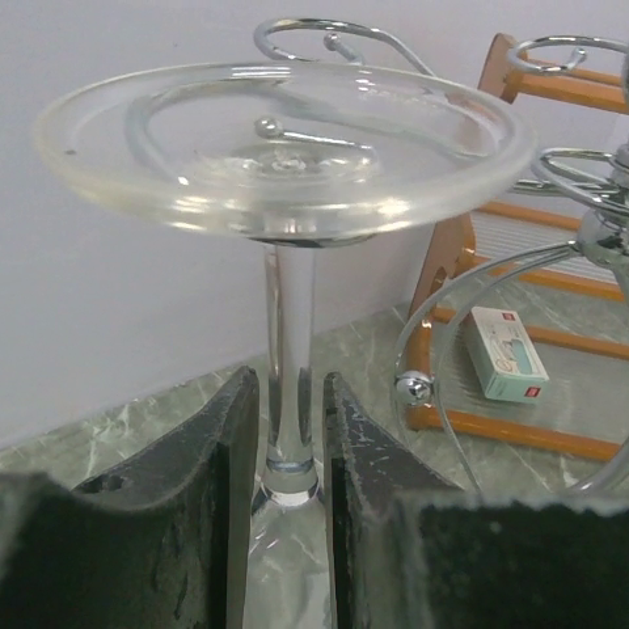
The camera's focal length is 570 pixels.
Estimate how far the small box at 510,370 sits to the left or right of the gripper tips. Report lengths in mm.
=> Maybe 181 mm right.
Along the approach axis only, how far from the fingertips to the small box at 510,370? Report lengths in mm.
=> I'd say 213 mm.
